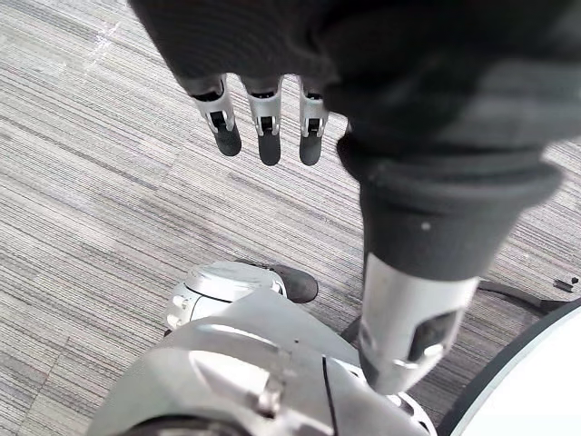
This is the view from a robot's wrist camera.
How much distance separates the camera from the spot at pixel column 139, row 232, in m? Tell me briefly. 0.584 metres from the camera.
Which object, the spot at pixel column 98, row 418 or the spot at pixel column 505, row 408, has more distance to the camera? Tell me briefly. The spot at pixel column 505, row 408, by depth.
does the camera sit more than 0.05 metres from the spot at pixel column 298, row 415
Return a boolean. true
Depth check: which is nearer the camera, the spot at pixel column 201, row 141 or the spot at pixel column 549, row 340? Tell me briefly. The spot at pixel column 549, row 340 is the nearer one.
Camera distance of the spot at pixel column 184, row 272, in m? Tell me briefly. It's roughly 0.576 metres from the lens.
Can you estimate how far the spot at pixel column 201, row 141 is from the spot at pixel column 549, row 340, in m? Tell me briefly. They're about 0.649 metres apart.
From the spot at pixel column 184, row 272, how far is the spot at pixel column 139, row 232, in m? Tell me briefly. About 0.130 metres.
